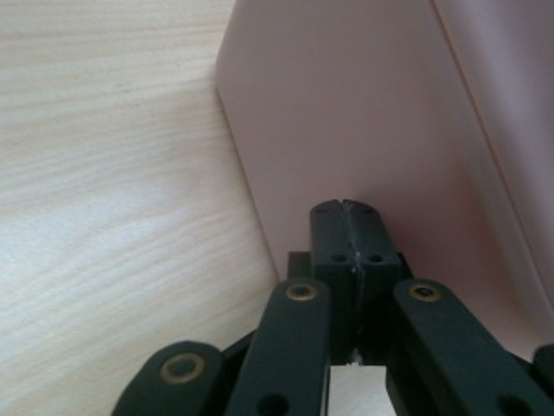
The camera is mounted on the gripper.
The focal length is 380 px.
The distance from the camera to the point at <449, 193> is 7.6 centimeters.
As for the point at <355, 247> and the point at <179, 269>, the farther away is the point at <179, 269>.
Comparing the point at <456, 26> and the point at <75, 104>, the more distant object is the point at <75, 104>.
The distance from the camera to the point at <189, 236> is 16.9 centimeters.
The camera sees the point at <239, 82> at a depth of 15.9 centimeters.
